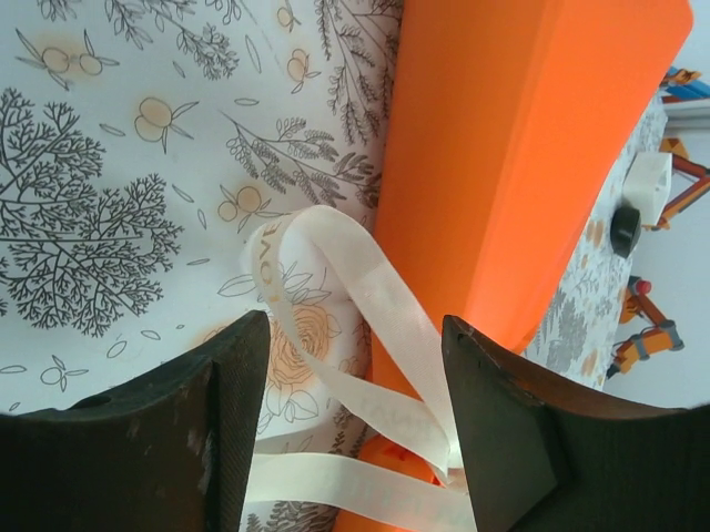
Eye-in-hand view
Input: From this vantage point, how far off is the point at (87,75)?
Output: about 13.2 cm
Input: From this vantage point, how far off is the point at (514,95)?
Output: about 16.5 cm
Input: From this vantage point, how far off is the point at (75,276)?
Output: about 14.0 cm
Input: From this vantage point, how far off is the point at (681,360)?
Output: about 74.9 cm
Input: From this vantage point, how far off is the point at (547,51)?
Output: about 15.9 cm
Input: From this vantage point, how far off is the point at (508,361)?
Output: about 9.7 cm
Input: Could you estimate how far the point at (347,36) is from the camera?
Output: about 20.4 cm
